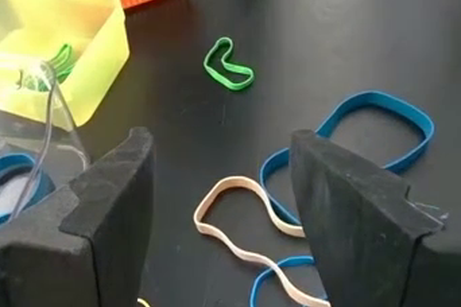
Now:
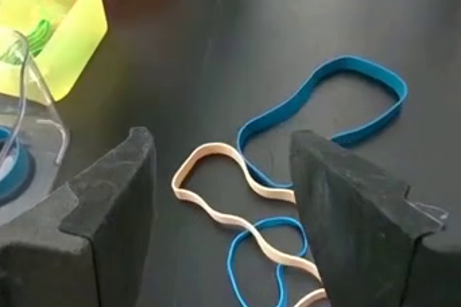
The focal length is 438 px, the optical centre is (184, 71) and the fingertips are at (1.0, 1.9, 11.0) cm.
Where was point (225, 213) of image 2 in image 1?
[248, 250]
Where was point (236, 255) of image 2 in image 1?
[259, 294]
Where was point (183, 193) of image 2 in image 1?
[205, 227]
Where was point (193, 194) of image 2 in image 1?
[215, 229]
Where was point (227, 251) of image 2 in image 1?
[250, 289]
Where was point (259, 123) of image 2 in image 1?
[282, 157]
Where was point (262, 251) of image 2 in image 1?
[285, 291]
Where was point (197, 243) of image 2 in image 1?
[220, 281]
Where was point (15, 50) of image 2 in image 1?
[42, 78]
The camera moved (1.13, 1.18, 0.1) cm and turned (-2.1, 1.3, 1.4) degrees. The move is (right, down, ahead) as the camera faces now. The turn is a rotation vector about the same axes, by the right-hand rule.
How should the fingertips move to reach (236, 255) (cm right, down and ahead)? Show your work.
Same point in image 1: (259, 294)
Lens distortion: small
Without the rotation = (259, 294) rotated by (2.1, -1.3, -1.4) degrees = (253, 272)
Parallax in x = 253 - 236 = 17 px
Pixels from centre = 253 - 184 = 69 px
Depth = (focal length × move right - pixels from centre × move ahead) / parallax = (438 × 1.13 - 69 × 0.1) / 17 = (494.94 - 6.9) / 17 = 488.04 / 17 = 28.7 cm
Right of the camera = (x - centre x) × depth / focal length = (236 - 184) × 28.7 / 438 = 3.4 cm
Down from the camera = (y - centre y) × depth / focal length = (255 - 71) × 28.7 / 438 = 12.1 cm
From the fingertips = (right, down, depth) - fingertips = (3.4, 12.1, 28.7) - (1.0, 1.9, 11.0) = (2.4, 10.2, 17.7) cm
Between the fingers? no
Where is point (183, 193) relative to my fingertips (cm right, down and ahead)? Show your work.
Same point in image 1: (205, 227)
Lens distortion: small
Without the rotation = (205, 227) rotated by (2.1, -1.3, -1.4) degrees = (198, 209)
Parallax in y = 209 - 193 = 16 px
Pixels from centre = 209 - 71 = 138 px
Depth = (focal length × move down - pixels from centre × move ahead) / parallax = (438 × 1.18 - 138 × 0.1) / 16 = (516.84 - 13.8) / 16 = 503.04 / 16 = 31.4 cm
Right of the camera = (x - centre x) × depth / focal length = (183 - 184) × 31.4 / 438 = -0.1 cm
Down from the camera = (y - centre y) × depth / focal length = (193 - 71) × 31.4 / 438 = 8.7 cm
From the fingertips = (right, down, depth) - fingertips = (-0.1, 8.7, 31.4) - (1.0, 1.9, 11.0) = (-1.1, 6.8, 20.4) cm
Between the fingers? no
